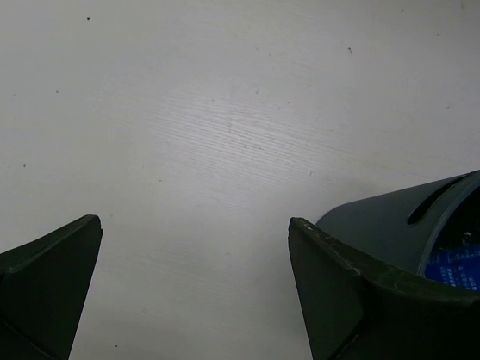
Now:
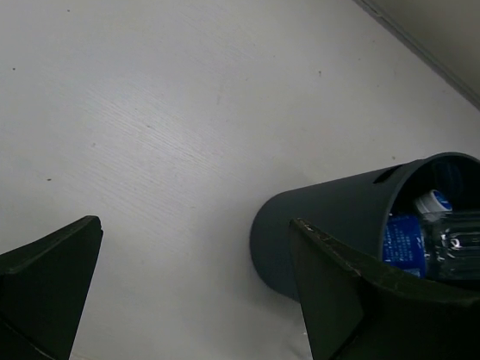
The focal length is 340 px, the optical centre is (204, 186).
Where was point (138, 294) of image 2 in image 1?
[190, 358]
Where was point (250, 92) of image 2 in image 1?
[265, 105]
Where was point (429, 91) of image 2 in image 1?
out of view
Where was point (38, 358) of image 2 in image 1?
on the gripper
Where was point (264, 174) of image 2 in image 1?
[305, 194]
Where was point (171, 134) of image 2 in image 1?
[185, 182]
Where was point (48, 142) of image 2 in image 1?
hidden
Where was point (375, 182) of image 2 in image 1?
[408, 222]
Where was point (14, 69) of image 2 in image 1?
[24, 165]
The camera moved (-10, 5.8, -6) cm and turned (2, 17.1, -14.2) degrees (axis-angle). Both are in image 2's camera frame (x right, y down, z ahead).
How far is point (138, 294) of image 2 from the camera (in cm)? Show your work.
Match in image 1: (190, 358)
Lens distortion: small
Without the rotation = (190, 358) rotated by (-2, -17.1, 14.2) degrees = (34, 365)
Disparity in x = 34 - 138 = -104 px
Pixels from centre = 34 - 204 = -170 px
Depth = (focal length × move right - pixels from centre × move ahead) / disparity = (340 × (-10) - (-170) × (-6)) / (-104) = (-3400 - 1020) / (-104) = -4420 / (-104) = 42.5 cm
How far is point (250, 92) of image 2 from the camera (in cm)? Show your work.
Match in image 1: (265, 105)
Lens distortion: small
Without the rotation = (265, 105) rotated by (-2, -17.1, 14.2) degrees = (180, 123)
Disparity in x = 180 - 250 = -70 px
Pixels from centre = 180 - 204 = -24 px
Depth = (focal length × move right - pixels from centre × move ahead) / disparity = (340 × (-10) - (-24) × (-6)) / (-70) = (-3400 - 144) / (-70) = -3544 / (-70) = 50.6 cm
